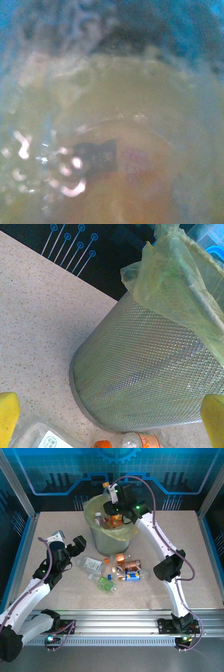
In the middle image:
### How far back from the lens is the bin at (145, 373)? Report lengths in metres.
0.217

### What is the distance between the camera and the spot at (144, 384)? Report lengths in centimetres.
22.2

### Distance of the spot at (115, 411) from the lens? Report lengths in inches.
10.9

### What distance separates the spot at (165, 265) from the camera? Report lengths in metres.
0.178

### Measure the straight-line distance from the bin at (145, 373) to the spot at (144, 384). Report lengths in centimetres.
1.4

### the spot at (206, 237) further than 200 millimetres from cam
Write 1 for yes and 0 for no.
1

